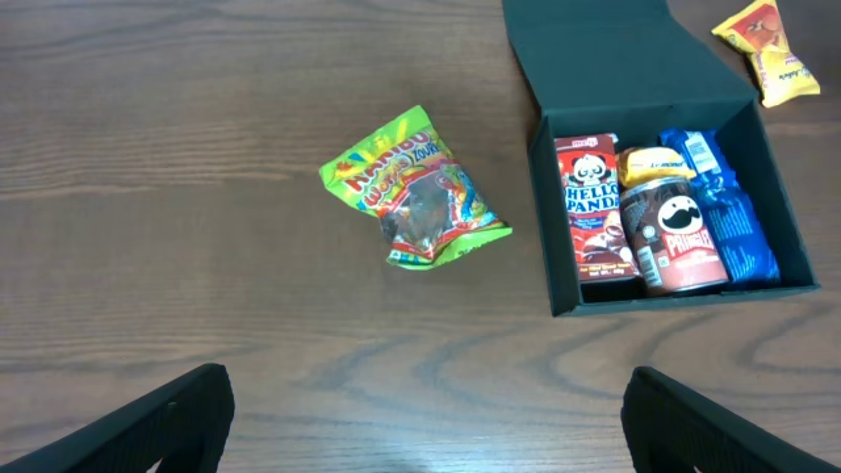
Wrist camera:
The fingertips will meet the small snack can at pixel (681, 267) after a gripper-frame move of 0.221 m to the right, 0.111 m down and 0.243 m forward.
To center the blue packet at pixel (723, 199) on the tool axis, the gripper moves 0.279 m to the right and 0.070 m down.
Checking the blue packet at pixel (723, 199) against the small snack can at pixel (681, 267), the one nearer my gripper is the small snack can.
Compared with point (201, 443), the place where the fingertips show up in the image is higher.
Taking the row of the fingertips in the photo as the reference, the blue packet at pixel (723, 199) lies above it.
